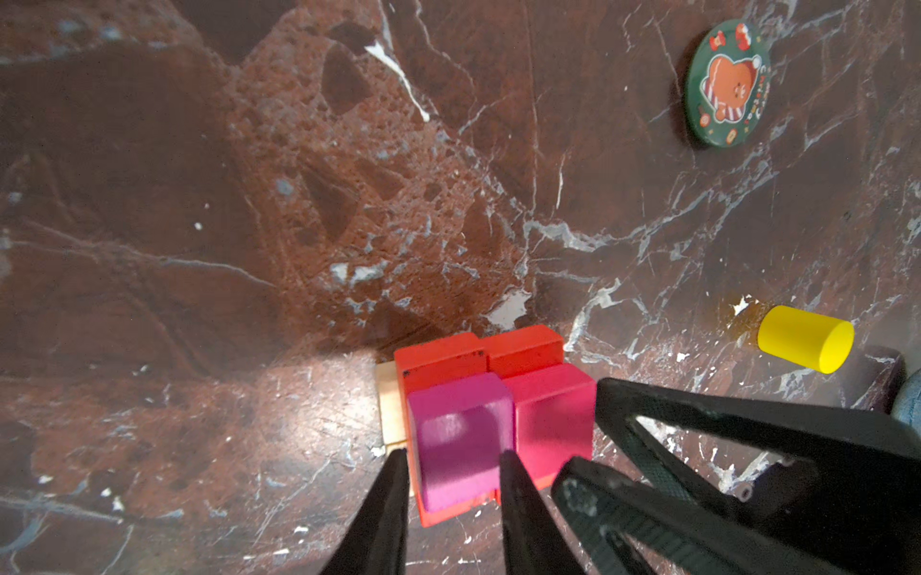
With respect to the red rectangles at (524, 348), the fingertips show up on the left side of the frame.
Comparing the tan bars at (389, 398) and the magenta cubes at (464, 438), the object at the greater distance from the gripper's fingertips is the tan bars.
